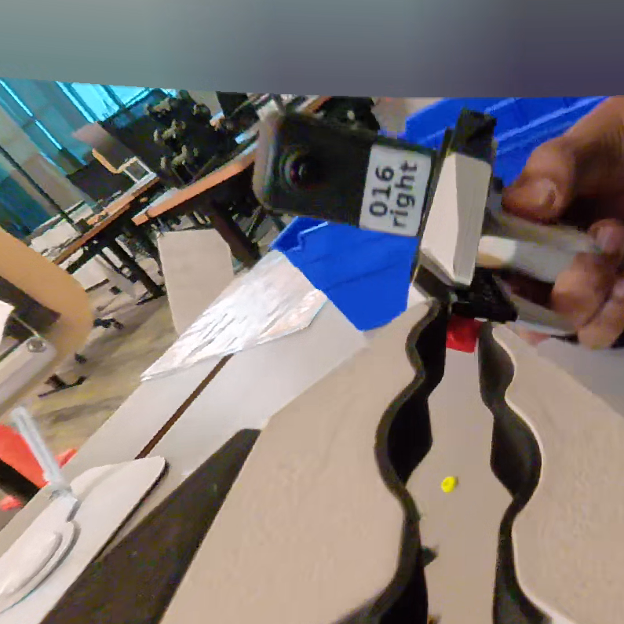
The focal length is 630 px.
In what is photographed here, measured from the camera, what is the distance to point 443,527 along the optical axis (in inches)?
11.67

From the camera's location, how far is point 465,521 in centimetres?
28.8

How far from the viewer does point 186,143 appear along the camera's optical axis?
2.731 m

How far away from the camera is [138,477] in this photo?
589 millimetres

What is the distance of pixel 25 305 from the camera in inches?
21.34

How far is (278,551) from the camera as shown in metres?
0.077

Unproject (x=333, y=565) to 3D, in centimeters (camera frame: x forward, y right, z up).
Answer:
(7.4, 0.3, -3.0)

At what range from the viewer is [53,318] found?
1.793 feet

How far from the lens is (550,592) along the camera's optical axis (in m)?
0.064

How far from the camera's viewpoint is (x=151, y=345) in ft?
13.777
